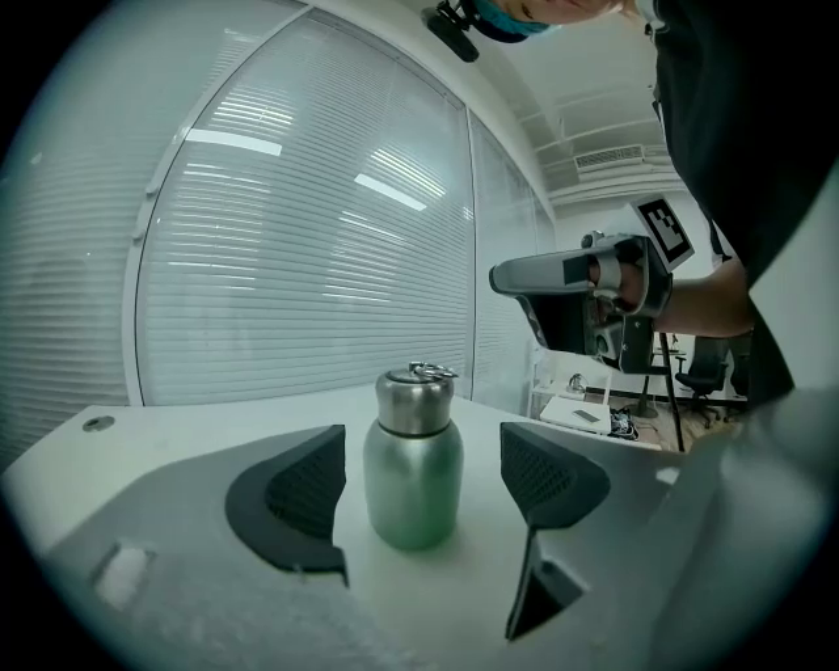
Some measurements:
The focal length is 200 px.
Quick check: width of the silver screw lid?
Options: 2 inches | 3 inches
2 inches
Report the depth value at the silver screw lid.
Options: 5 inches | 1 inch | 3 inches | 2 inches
5 inches
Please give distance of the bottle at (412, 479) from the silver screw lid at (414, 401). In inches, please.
2 inches.
